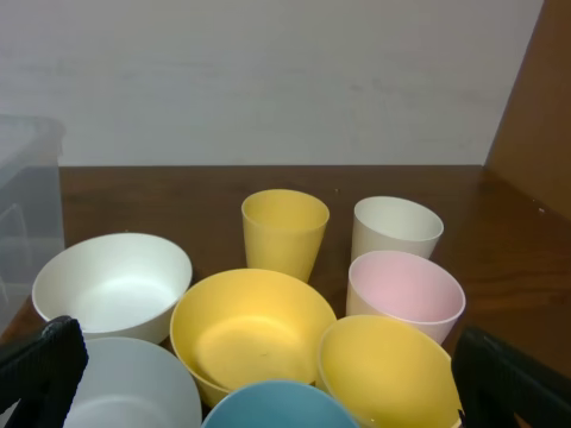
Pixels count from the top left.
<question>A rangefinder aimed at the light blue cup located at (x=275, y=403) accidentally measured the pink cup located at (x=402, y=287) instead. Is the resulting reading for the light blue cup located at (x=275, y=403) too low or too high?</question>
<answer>Too high</answer>
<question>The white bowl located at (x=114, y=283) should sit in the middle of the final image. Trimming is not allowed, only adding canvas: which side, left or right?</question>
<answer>Left</answer>
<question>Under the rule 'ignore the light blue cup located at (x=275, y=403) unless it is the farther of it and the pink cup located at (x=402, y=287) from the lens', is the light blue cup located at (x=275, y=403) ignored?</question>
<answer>Yes</answer>
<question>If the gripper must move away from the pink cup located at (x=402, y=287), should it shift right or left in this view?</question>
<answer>Left</answer>
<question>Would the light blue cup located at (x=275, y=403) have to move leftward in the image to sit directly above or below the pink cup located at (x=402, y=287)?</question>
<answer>No</answer>
